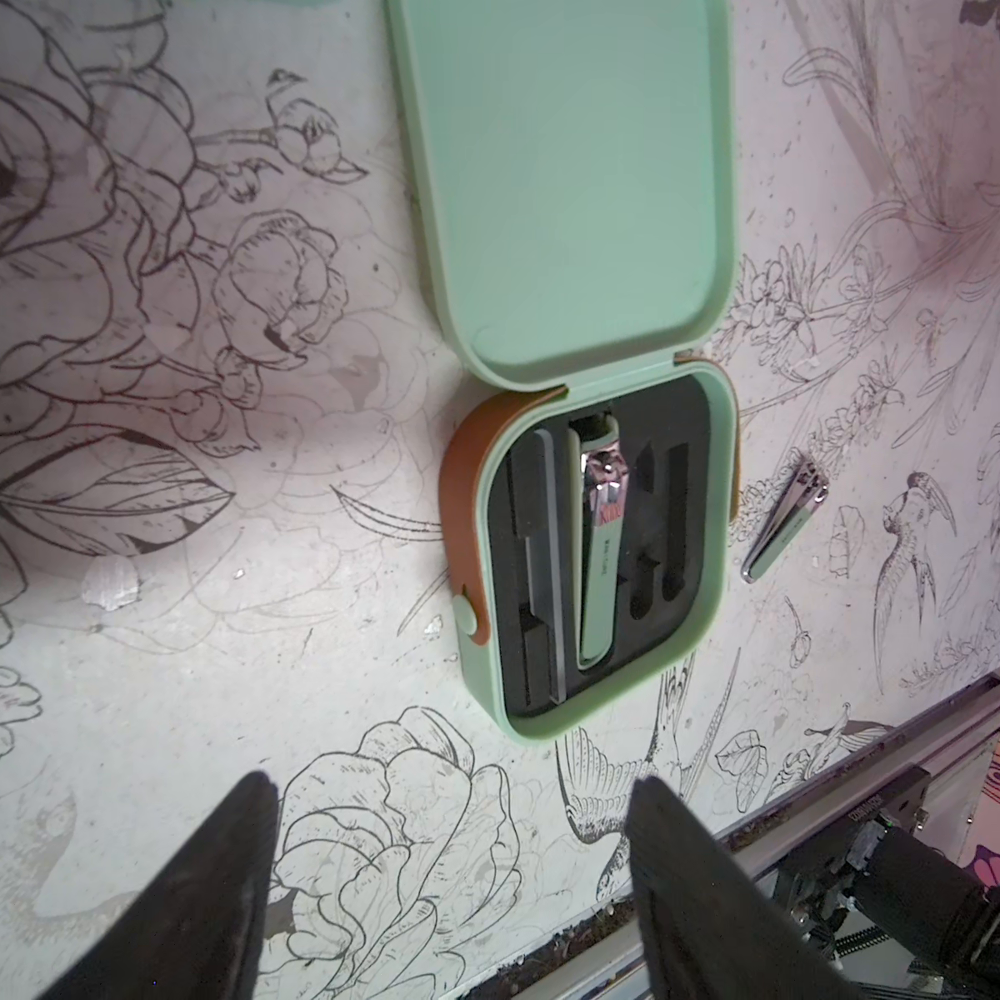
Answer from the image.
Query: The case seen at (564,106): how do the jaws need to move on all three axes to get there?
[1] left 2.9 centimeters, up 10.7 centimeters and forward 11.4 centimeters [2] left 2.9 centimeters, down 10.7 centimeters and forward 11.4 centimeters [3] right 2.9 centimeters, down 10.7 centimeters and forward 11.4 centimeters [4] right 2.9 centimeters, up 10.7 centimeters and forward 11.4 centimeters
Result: 4
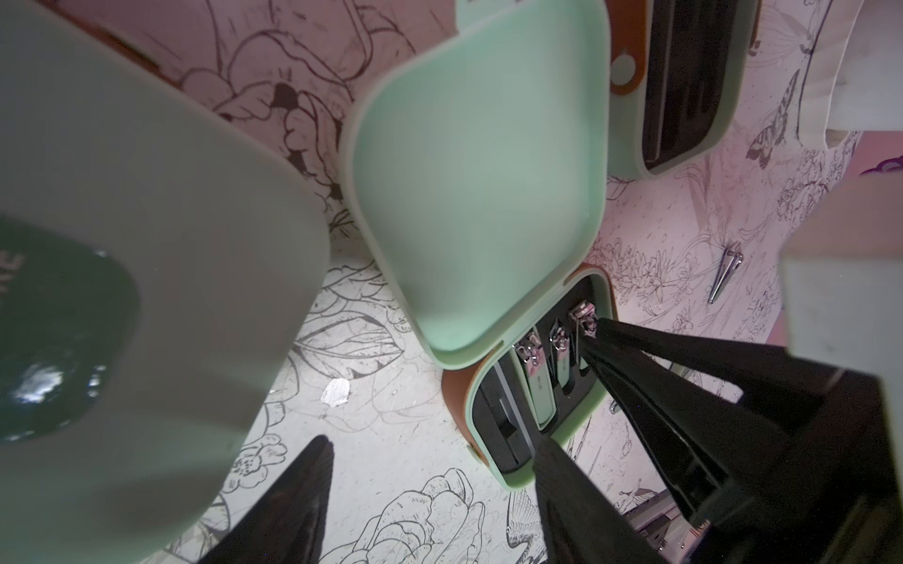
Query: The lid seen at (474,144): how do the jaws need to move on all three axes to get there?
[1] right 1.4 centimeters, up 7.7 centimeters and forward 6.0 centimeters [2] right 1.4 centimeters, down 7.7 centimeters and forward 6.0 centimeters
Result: 1
